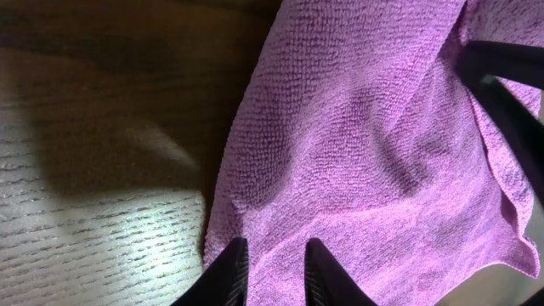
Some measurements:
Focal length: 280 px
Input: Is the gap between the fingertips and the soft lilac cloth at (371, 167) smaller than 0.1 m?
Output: yep
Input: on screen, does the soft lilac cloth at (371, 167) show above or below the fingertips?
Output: above
